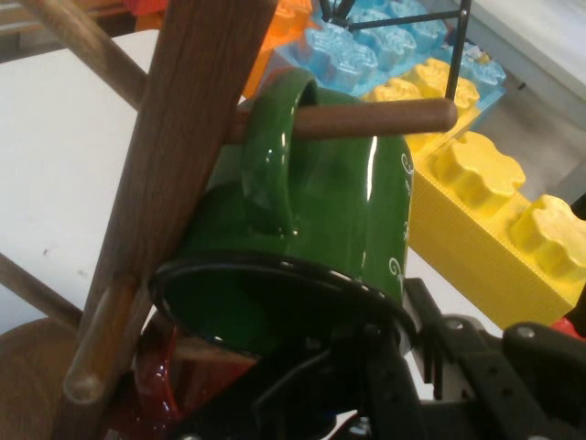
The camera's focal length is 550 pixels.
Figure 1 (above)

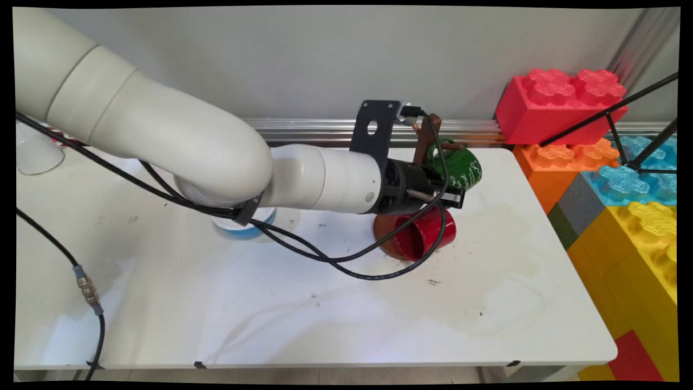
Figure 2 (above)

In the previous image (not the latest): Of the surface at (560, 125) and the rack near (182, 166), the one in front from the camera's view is the rack near (182, 166).
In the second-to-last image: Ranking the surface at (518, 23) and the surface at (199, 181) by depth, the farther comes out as the surface at (518, 23).
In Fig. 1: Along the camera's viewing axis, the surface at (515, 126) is 231.4 cm out.
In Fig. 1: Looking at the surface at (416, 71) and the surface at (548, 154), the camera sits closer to the surface at (416, 71).
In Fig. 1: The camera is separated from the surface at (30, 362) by 33.3 cm.
